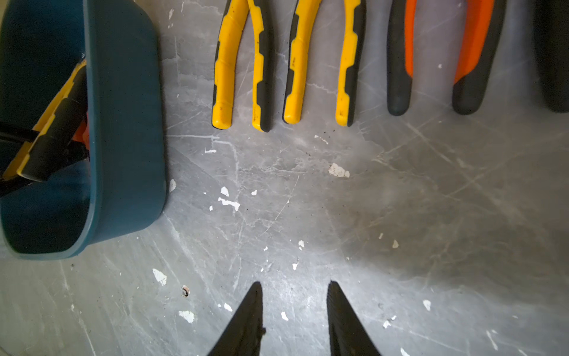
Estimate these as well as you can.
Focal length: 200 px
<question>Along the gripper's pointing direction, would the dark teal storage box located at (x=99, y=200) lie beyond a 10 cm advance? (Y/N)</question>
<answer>N.</answer>
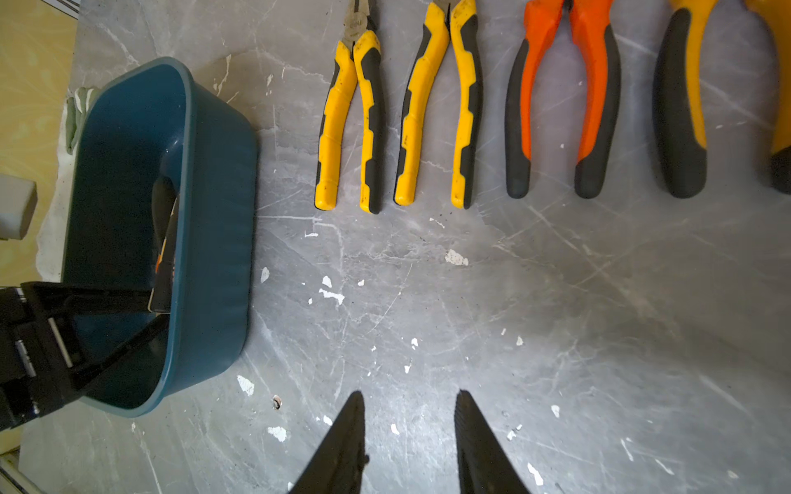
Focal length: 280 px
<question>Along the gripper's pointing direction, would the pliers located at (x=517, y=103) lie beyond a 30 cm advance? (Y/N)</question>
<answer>N.</answer>
